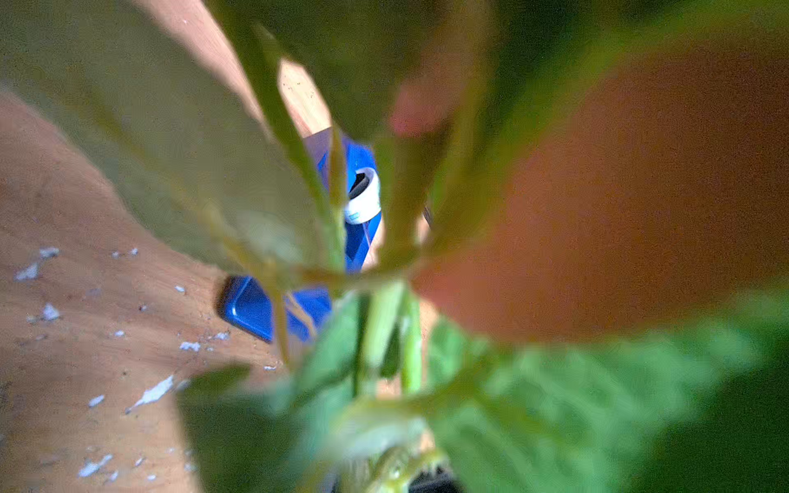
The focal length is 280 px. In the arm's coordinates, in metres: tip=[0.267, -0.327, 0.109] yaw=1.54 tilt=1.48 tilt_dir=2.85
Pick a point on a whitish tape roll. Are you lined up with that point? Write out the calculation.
Whitish tape roll: pixel (365, 208)
Where the gripper would land if lowered vertically: (184, 439)
Gap right in the image ≈ -0.002 m
Gap up in the image ≈ 0.123 m
Image right, in the arm's axes = (cos(yaw), sin(yaw)) = (cos(1.54), sin(1.54)) = (0.031, 1.000)
Image up, in the arm's axes = (-sin(yaw), cos(yaw)) = (-1.000, 0.031)
Move = gap right · image right + gap up · image up = -0.002 · (0.031, 1.000) + 0.123 · (-1.000, 0.031) = (-0.123, 0.002) m
Goal = tip + move = (0.267, -0.327) + (-0.123, 0.002) = (0.144, -0.325) m
Distance to move = √((-0.123)² + 0.002²) = 0.123 m
Lined up (within 0.02 m)? 0.123 ≥ 0.02, so no
